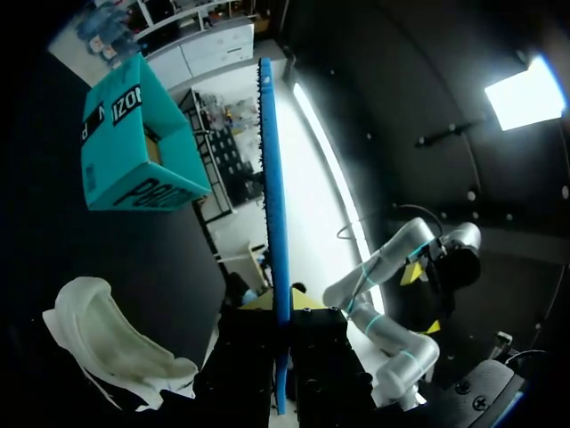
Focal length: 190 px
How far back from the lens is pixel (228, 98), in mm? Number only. 3024
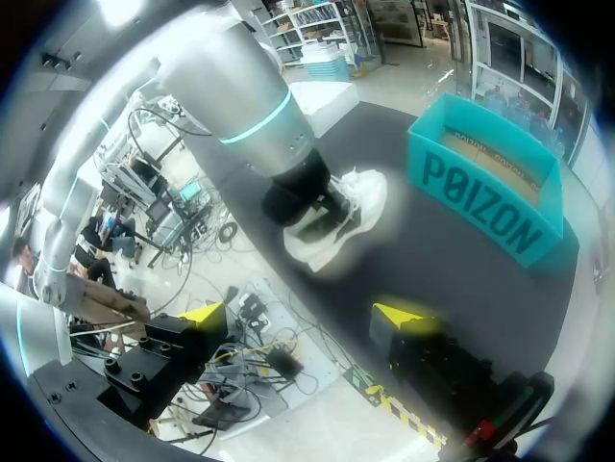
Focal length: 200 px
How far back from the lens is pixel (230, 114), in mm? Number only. 151
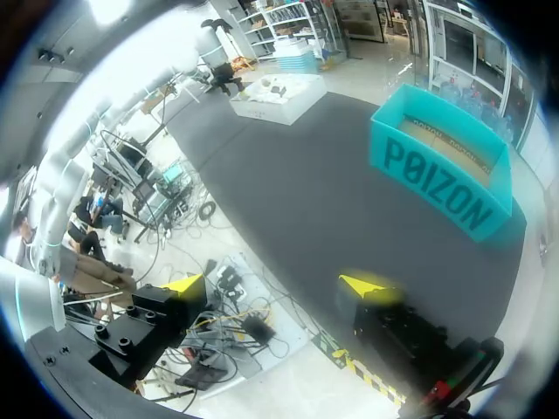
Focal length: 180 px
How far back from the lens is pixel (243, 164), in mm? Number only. 648
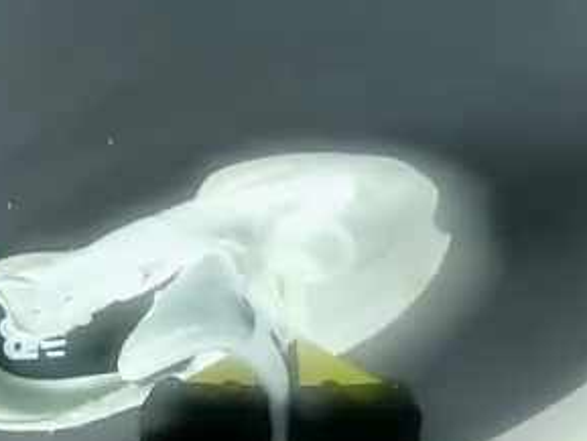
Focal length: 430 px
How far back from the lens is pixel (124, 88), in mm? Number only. 225
